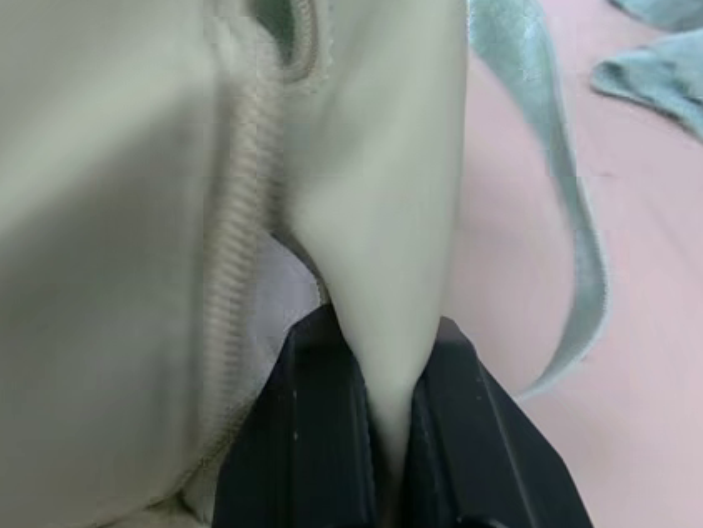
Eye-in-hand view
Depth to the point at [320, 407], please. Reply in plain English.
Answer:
Somewhere near 2.5 inches.
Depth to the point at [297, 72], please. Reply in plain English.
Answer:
Somewhere near 3.1 inches.
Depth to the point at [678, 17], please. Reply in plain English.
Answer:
Somewhere near 18.1 inches.
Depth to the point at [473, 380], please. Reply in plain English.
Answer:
Somewhere near 2.7 inches.
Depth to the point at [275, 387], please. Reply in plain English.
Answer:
Somewhere near 2.7 inches.
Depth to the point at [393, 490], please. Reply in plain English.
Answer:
Somewhere near 2.8 inches.
